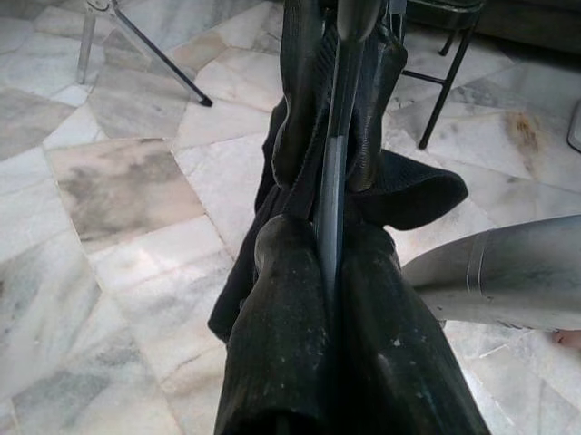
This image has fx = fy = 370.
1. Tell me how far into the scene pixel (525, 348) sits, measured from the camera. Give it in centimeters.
About 85.4 cm from the camera.
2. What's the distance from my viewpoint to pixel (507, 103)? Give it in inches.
It's about 46.9 in away.
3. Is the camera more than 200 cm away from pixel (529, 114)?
no
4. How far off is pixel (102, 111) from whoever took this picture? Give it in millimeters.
Roughly 1147 mm.
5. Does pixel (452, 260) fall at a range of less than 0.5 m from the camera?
yes
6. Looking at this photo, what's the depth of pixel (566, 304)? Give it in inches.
Depth: 11.0 in.
